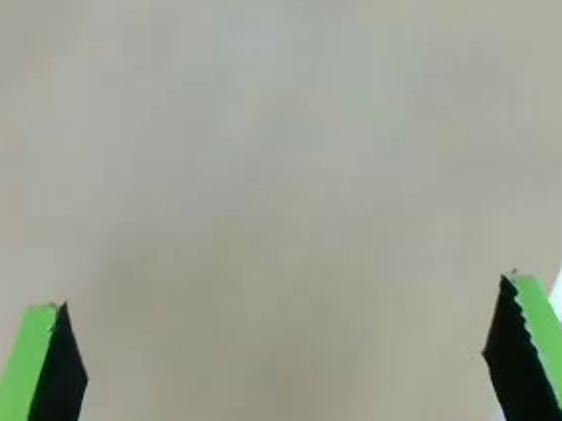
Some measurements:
Question: distance camera the point at (155,412)
1: 38.3 centimeters
2: 63.7 centimeters
3: 105.8 centimeters
Answer: 1

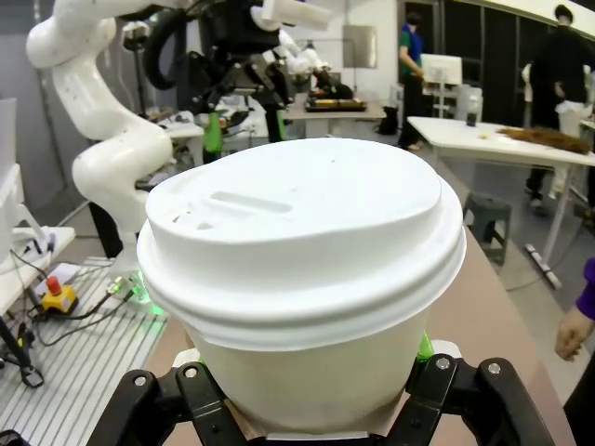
Question: distance camera the point at (323,17)
1: 58.2 centimeters
2: 29.3 centimeters
Answer: 2

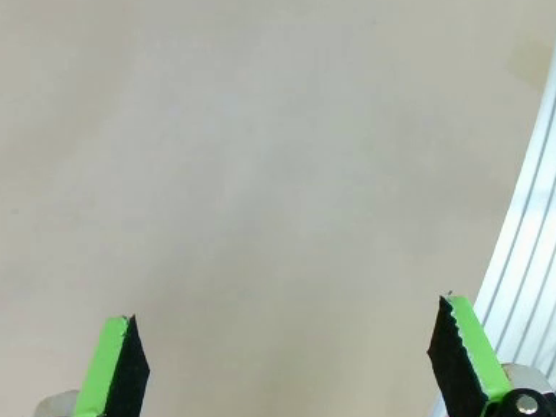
Question: distance camera the point at (91,65)
1: 35.0 centimeters
2: 76.8 centimeters
3: 168.6 centimeters
Answer: 1

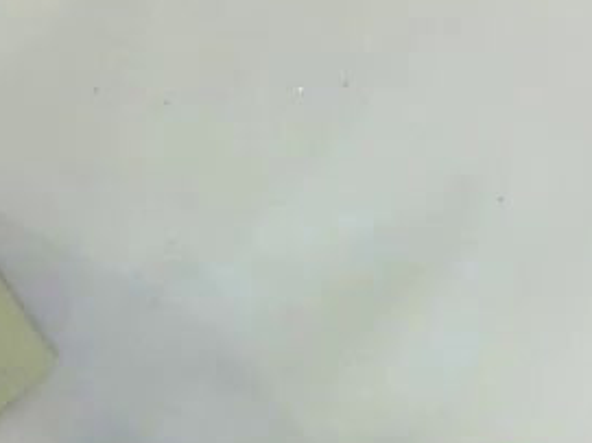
Question: distance camera the point at (448,46)
1: 25.2 centimeters
2: 37.0 centimeters
3: 11.8 centimeters
4: 17.2 centimeters
Answer: 1

